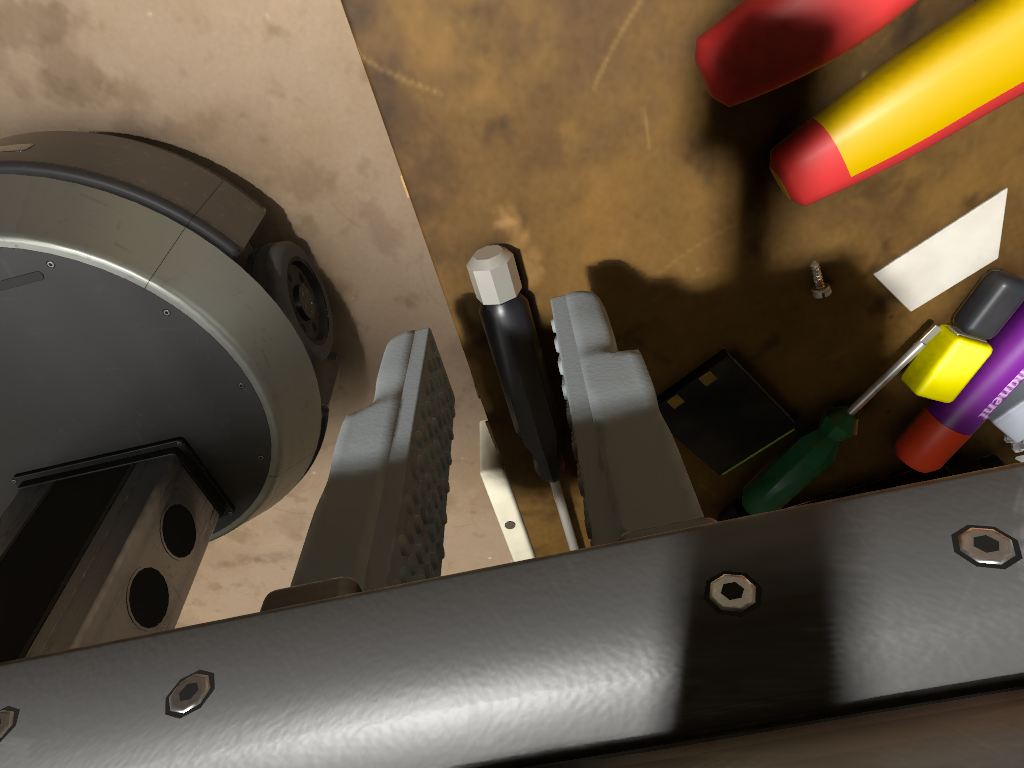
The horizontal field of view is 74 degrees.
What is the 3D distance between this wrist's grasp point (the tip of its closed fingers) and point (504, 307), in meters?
0.03

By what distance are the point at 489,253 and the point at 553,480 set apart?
80 millimetres

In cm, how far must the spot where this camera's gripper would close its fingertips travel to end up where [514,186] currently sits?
4.5

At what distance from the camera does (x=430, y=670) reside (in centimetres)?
5.9

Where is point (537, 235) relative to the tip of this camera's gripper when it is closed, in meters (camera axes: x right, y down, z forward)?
(0.009, -0.031, 0.025)

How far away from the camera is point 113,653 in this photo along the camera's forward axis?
7.0cm

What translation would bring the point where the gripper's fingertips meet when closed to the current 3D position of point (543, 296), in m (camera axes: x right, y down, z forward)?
(0.011, -0.017, 0.036)

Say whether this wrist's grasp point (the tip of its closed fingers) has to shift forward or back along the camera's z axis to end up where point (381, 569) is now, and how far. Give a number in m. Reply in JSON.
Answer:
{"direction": "back", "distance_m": 0.063}

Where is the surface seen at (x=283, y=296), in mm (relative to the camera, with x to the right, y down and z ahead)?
(-281, -107, 828)

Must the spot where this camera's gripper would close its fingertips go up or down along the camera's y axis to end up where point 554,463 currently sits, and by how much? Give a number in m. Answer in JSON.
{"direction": "down", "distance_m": 0.033}

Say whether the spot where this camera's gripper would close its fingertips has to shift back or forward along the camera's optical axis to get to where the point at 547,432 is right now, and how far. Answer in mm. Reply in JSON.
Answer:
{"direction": "forward", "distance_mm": 48}

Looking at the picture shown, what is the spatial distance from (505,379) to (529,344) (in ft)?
0.04

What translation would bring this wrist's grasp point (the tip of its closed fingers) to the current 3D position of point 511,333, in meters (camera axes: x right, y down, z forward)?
(0.002, -0.006, 0.027)

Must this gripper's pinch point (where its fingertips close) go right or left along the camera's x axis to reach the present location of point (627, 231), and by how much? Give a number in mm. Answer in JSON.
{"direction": "right", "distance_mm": 33}

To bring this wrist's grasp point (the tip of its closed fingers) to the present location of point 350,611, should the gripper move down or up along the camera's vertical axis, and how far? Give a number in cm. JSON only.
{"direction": "down", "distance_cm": 3.0}

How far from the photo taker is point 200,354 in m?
0.74

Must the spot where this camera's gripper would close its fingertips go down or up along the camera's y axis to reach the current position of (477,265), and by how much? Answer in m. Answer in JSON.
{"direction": "up", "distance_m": 0.022}

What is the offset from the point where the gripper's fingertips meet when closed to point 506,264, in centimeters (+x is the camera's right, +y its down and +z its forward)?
(0.1, -2.2, 1.7)

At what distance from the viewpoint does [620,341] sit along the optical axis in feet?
0.65
